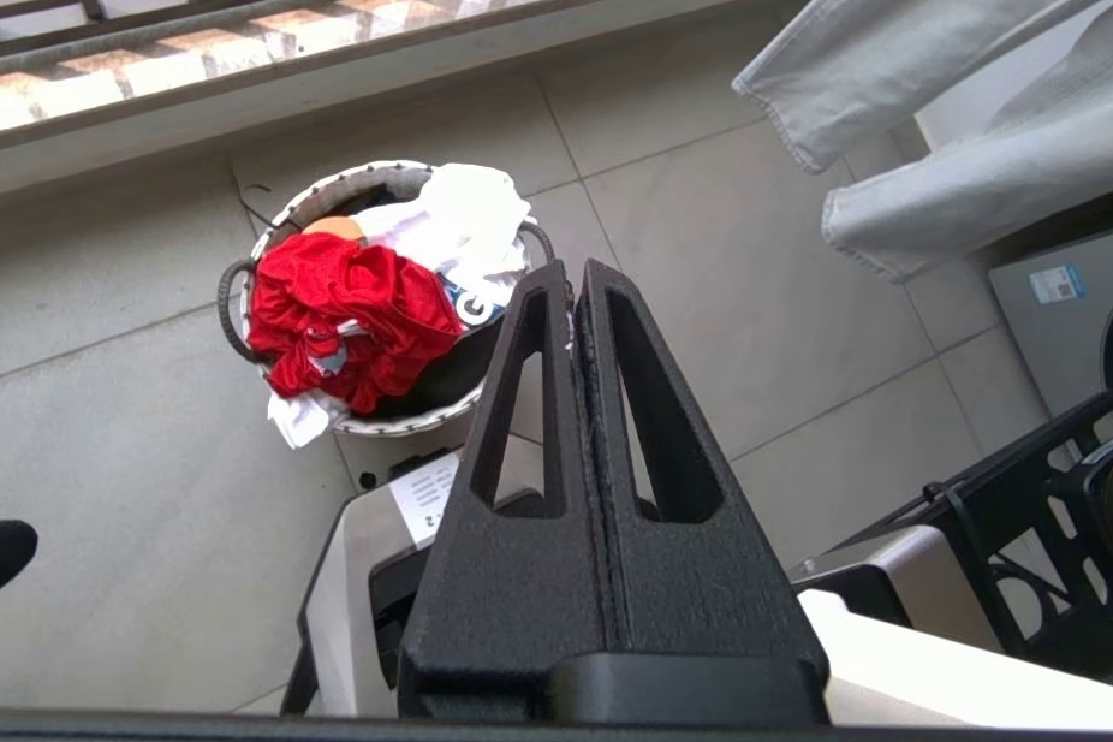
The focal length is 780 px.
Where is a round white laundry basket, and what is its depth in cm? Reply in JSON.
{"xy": [403, 174], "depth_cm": 108.6}
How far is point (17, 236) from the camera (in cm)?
125.8
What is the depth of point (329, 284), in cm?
92.2
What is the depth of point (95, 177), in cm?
128.3
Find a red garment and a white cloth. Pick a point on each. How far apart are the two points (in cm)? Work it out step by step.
Red garment: at (334, 280), depth ≈ 93.2 cm
White cloth: at (451, 229), depth ≈ 105.8 cm
Gap across the image ≈ 15.2 cm
Depth gap = 105.8 - 93.2 = 12.6 cm
Straight-line distance = sqrt(gap across the image^2 + depth gap^2) = sqrt(15.2^2 + 12.6^2) = 19.7 cm
